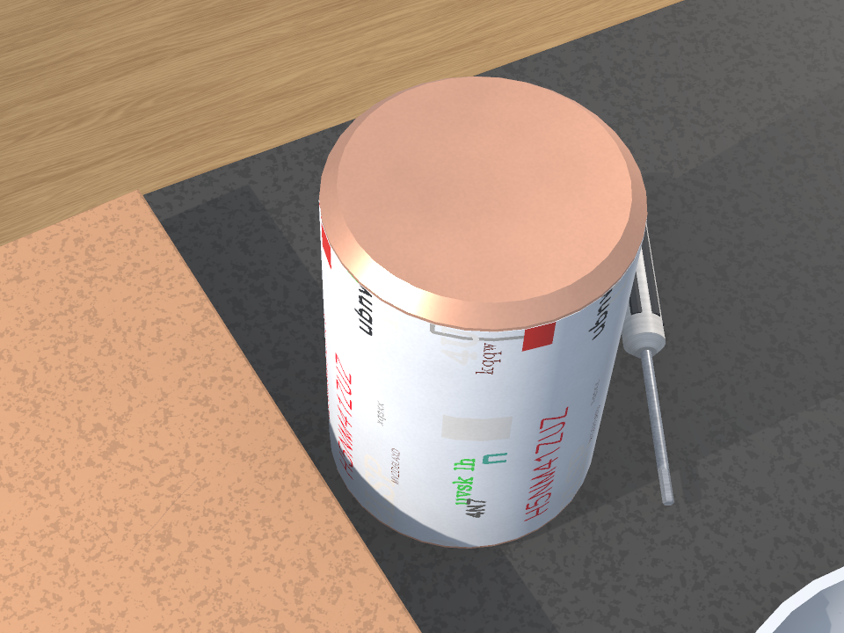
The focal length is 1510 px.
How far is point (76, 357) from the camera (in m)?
0.403
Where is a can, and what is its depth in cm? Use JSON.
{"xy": [474, 303], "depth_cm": 31.9}
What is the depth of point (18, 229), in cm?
161.2
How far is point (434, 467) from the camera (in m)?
0.370
